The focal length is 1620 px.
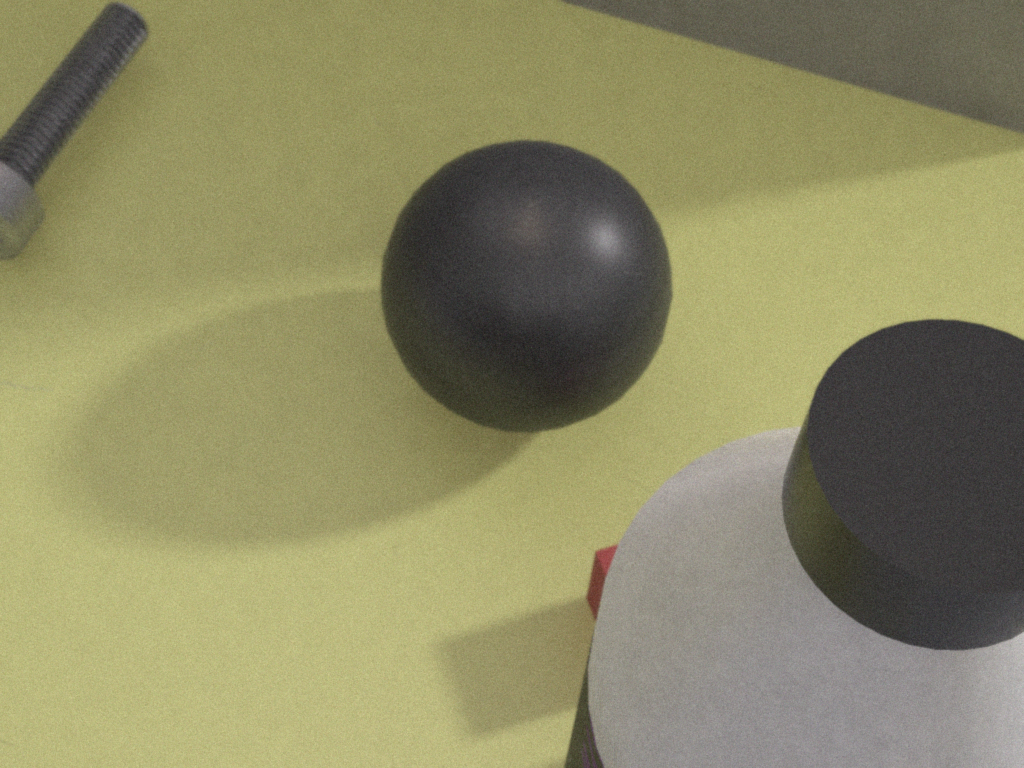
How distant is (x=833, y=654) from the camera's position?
163 millimetres

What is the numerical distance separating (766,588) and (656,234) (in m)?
0.14

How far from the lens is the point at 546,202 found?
0.951 ft

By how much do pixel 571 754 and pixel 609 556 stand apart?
7.0 centimetres

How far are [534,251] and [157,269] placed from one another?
101mm

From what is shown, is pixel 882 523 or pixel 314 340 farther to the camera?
pixel 314 340

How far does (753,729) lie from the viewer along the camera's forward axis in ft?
0.56

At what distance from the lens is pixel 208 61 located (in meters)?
0.38

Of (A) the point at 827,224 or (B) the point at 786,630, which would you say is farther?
(A) the point at 827,224

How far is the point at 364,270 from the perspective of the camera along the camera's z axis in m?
0.35

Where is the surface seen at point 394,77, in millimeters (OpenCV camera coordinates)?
(-28, -72, 381)

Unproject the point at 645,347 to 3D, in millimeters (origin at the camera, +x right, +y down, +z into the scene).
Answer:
(25, -7, 302)

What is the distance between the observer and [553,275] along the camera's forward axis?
0.29 m

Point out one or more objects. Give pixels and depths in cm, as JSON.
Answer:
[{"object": "ball", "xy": [526, 286], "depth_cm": 28.6}]

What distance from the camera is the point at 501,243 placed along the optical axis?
0.943 feet

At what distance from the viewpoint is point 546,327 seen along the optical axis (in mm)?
288

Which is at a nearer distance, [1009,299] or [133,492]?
[133,492]
